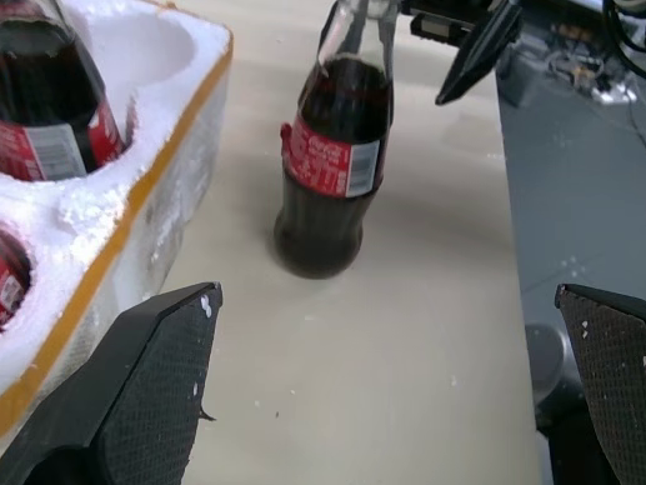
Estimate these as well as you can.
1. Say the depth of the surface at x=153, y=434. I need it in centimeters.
6.8
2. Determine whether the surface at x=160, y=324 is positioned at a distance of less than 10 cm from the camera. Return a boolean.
true
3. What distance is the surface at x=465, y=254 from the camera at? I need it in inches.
13.0
